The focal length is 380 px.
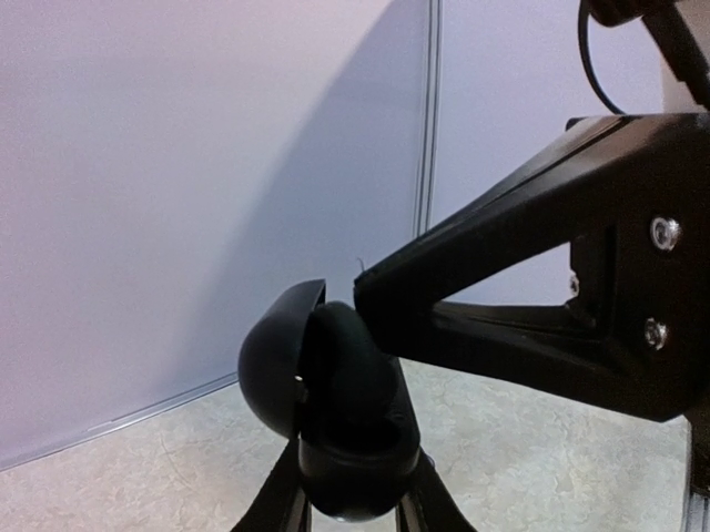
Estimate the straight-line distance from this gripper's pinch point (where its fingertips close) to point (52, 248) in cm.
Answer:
48.4

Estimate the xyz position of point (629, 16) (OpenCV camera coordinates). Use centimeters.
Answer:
(7.2, -6.3, 6.5)

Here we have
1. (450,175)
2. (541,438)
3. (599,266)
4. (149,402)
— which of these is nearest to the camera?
(599,266)

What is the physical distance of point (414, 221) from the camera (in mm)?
948

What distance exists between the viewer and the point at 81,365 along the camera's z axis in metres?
0.435

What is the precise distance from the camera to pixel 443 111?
33.55 inches

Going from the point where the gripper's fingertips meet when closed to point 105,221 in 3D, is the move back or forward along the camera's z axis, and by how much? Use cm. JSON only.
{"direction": "forward", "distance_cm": 33.5}

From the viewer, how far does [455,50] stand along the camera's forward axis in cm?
78.6

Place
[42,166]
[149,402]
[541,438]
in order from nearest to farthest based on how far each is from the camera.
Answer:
1. [42,166]
2. [541,438]
3. [149,402]

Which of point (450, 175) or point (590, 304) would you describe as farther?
point (450, 175)

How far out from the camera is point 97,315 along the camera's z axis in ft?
1.458

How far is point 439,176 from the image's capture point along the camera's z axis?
2.969 feet

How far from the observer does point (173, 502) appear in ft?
1.185

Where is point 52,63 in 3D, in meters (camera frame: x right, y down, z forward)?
(-0.364, -0.241, 0.316)

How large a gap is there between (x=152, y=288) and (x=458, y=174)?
703mm

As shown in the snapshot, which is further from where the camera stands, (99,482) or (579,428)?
(579,428)

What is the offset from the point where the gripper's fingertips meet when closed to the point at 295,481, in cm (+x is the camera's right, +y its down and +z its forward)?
(-1.2, -0.5, -2.1)

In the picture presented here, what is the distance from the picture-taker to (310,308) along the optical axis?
8.2 centimetres

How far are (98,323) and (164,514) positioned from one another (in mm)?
274

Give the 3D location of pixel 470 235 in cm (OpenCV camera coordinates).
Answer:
(2.1, -0.5, 6.6)

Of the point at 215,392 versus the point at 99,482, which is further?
the point at 215,392

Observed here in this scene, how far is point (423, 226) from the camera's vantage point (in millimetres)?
954

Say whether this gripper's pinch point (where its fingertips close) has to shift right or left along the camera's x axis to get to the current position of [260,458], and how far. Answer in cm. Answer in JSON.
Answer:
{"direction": "left", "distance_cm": 12.4}

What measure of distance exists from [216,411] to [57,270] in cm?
31.6

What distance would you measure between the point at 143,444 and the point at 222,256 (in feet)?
1.038

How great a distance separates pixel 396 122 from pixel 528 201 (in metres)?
0.803

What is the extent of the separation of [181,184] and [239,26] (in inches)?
10.20
